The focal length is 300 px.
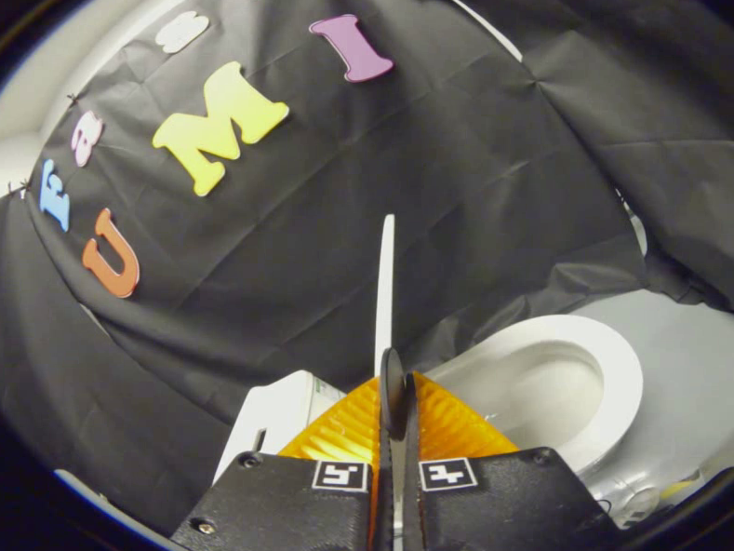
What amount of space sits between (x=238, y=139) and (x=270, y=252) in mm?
418

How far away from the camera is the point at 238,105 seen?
684 millimetres

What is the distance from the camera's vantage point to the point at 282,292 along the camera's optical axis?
985 millimetres

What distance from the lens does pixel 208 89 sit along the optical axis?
642mm

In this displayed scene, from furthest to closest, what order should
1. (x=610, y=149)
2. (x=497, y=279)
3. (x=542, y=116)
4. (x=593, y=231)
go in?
(x=497, y=279) → (x=593, y=231) → (x=542, y=116) → (x=610, y=149)

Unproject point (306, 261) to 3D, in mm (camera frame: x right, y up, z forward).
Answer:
(-194, 51, 944)

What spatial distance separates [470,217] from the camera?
36.93 inches

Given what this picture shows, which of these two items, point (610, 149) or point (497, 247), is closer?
point (610, 149)

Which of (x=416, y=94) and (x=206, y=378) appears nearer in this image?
(x=416, y=94)

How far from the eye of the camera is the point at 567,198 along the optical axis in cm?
79.5

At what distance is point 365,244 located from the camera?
0.943 metres

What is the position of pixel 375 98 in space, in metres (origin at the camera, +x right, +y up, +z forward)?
(0.009, 0.587, 0.725)

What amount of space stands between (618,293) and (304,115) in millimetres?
1261

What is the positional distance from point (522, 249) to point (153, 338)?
1.537m

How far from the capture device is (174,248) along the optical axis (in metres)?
0.867

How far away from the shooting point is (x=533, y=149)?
0.752 metres

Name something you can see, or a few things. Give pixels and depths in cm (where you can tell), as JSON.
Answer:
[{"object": "black cloth wall", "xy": [449, 162], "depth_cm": 84.1}, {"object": "cistern", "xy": [280, 414]}, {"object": "white seat", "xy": [623, 367]}]

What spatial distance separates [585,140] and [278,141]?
35.83 inches
